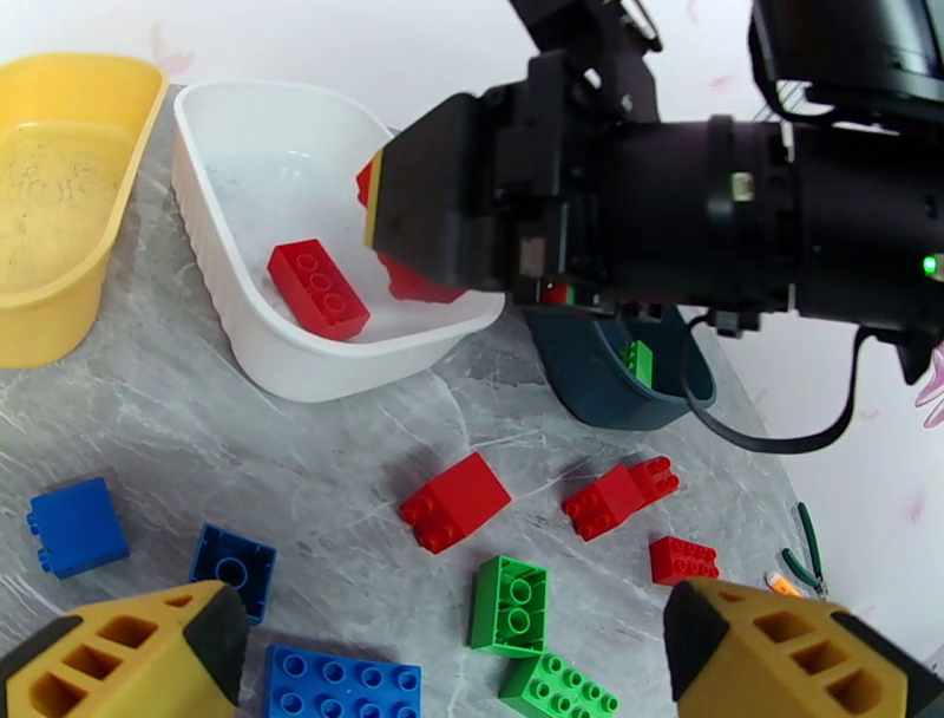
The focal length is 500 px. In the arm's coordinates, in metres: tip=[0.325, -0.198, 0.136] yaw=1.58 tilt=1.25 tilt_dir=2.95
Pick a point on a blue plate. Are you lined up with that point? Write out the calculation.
Blue plate: pixel (342, 687)
Spot straight below the gripper: (315, 657)
Offset right in the image: about 0.012 m
Offset up in the image: about -0.012 m
Image right, in the arm's axes = (cos(yaw), sin(yaw)) = (cos(1.58), sin(1.58)) = (-0.009, 1.000)
Image up, in the arm's axes = (-sin(yaw), cos(yaw)) = (-1.000, -0.009)
Move = offset right * image right + offset up * image up = 0.012 * (-0.009, 1.000) + (-0.012) * (-1.000, -0.009) = (0.012, 0.012) m
Goal = tip + move = (0.325, -0.198) + (0.012, 0.012) = (0.337, -0.186) m
Length of the move = sqrt(0.012^2 + 0.012^2) = 0.017 m
Lined up (within 0.02 m)? 0.017 < 0.02, so yes
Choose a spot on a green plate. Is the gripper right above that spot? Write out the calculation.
Green plate: pixel (555, 692)
Spot straight below the gripper: (315, 657)
Offset right in the image: about 0.121 m
Offset up in the image: about -0.010 m
Image right, in the arm's axes = (cos(yaw), sin(yaw)) = (cos(1.58), sin(1.58)) = (-0.009, 1.000)
Image up, in the arm's axes = (-sin(yaw), cos(yaw)) = (-1.000, -0.009)
Move = offset right * image right + offset up * image up = 0.121 * (-0.009, 1.000) + (-0.010) * (-1.000, -0.009) = (0.009, 0.121) m
Goal = tip + move = (0.325, -0.198) + (0.009, 0.121) = (0.334, -0.077) m
Length of the move = sqrt(0.009^2 + 0.121^2) = 0.121 m
Lined up (within 0.02 m)? 0.121 >= 0.02, so no
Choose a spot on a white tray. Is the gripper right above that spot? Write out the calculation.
White tray: pixel (295, 356)
Spot straight below the gripper: (315, 657)
Offset right in the image: about -0.036 m
Offset up in the image: about 0.116 m
Image right, in the arm's axes = (cos(yaw), sin(yaw)) = (cos(1.58), sin(1.58)) = (-0.009, 1.000)
Image up, in the arm's axes = (-sin(yaw), cos(yaw)) = (-1.000, -0.009)
Move = offset right * image right + offset up * image up = -0.036 * (-0.009, 1.000) + 0.116 * (-1.000, -0.009) = (-0.116, -0.037) m
Goal = tip + move = (0.325, -0.198) + (-0.116, -0.037) = (0.209, -0.235) m
Length of the move = sqrt((-0.116)^2 + (-0.037)^2) = 0.122 m
Lined up (within 0.02 m)? 0.122 >= 0.02, so no
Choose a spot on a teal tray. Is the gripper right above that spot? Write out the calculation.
Teal tray: pixel (608, 397)
Spot straight below the gripper: (315, 657)
Offset right in the image: about 0.173 m
Offset up in the image: about 0.182 m
Image right, in the arm's axes = (cos(yaw), sin(yaw)) = (cos(1.58), sin(1.58)) = (-0.009, 1.000)
Image up, in the arm's axes = (-sin(yaw), cos(yaw)) = (-1.000, -0.009)
Move = offset right * image right + offset up * image up = 0.173 * (-0.009, 1.000) + 0.182 * (-1.000, -0.009) = (-0.184, 0.171) m
Goal = tip + move = (0.325, -0.198) + (-0.184, 0.171) = (0.141, -0.027) m
Length of the move = sqrt((-0.184)^2 + 0.171^2) = 0.251 m
Lined up (within 0.02 m)? 0.251 >= 0.02, so no
